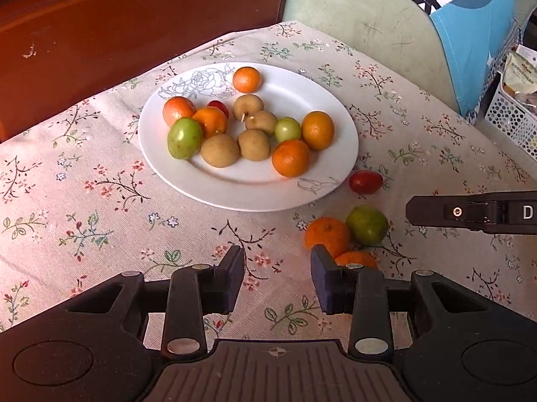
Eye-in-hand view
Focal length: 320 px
Input: Teleop here, how wide is the green fruit located at (367,225) so I can set the jaws? Report lengths in mm. Just the number.
Output: 32
Input: How far from the white plate located at (321,180) is the white basket located at (523,124)? Report lengths in mm. Just the number.
Output: 1168
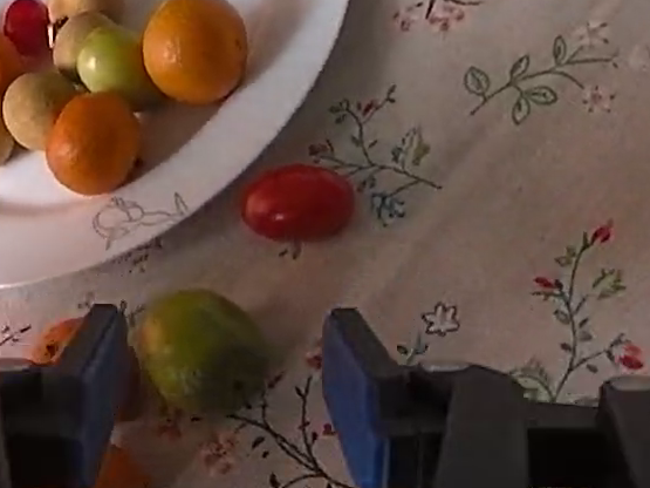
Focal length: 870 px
Input: Teleop here, how wide is the red tomato located at (296,202) so I can set the jaws? Report lengths in mm. Just the number.
Output: 21
Input: How far from the red tomato located at (296,202) is the green fruit located at (200,348)? Report lengths in mm. Just the number.
Output: 48
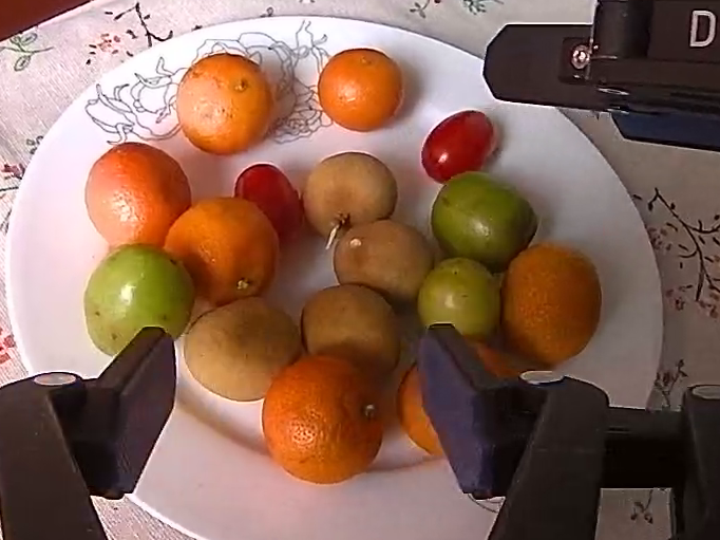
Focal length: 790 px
Input: Teleop here, how wide is the orange located at (321,421) so I can set the jaws? Report lengths in mm. Just the number.
Output: 30
Input: How far from the white plate located at (610,194) is the orange located at (321,421)? Report lengths in mm. Just the number.
Output: 143
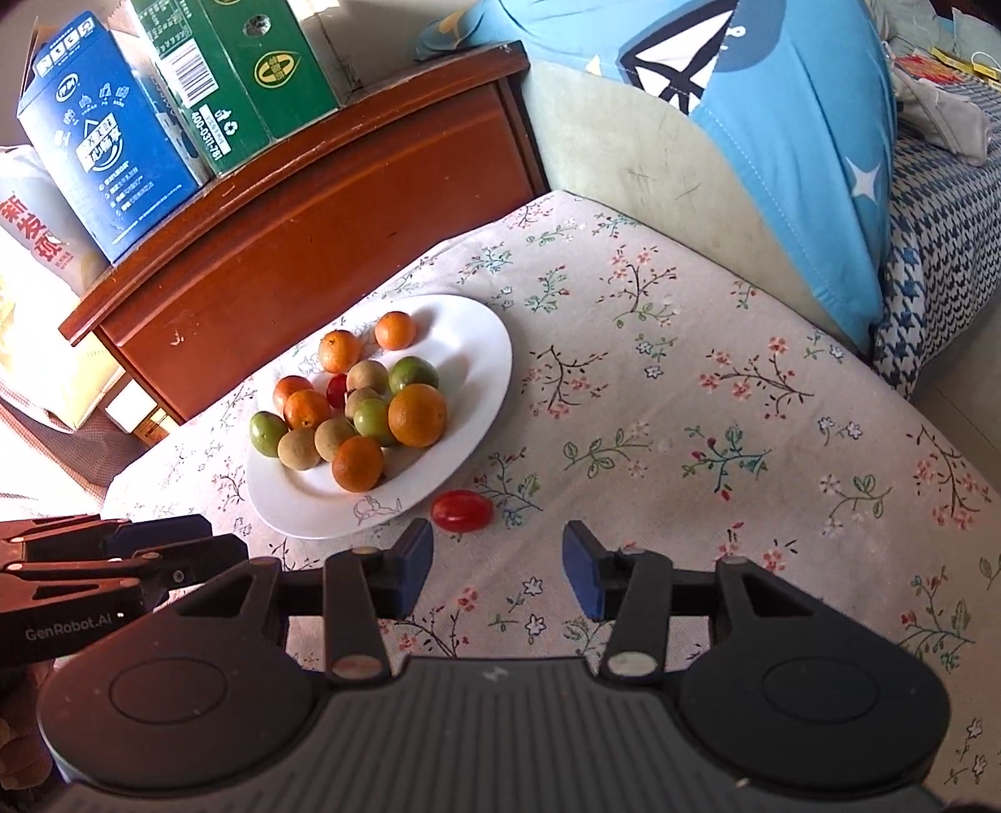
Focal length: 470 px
Input: Teleop here, how wide is the cherry tomato located at (462,510) so I can set the jaws? Report lengths in mm. Just the number.
Output: 21
Input: How far from the floral tablecloth located at (720,401) is the cherry tomato located at (462,510)? Report lengths in mm. Just the number.
Output: 137
